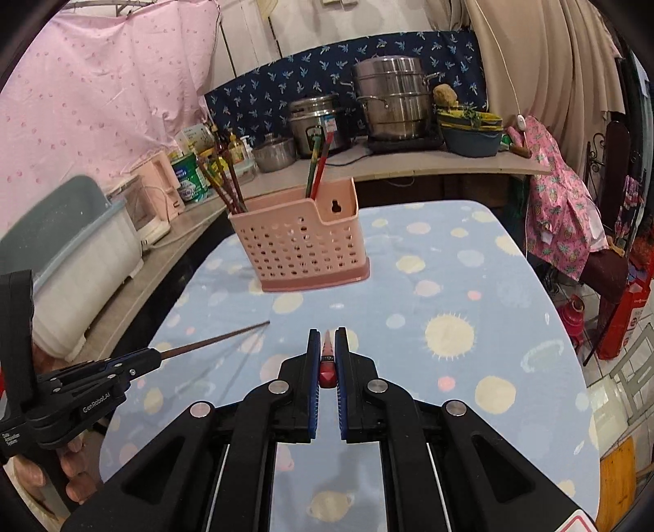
[request] Now find how far the surface at (306, 147) is from the surface at (425, 330).
[reply] 91.0 cm
[request] The surface at (425, 330) is how far from the camera?
[reply] 29.1 cm
[request] How far does the camera sit from the surface at (250, 95)?
[reply] 103.9 cm
[request] How much farther away does the surface at (122, 260) sit than the surface at (476, 255)?
[reply] 7.4 cm
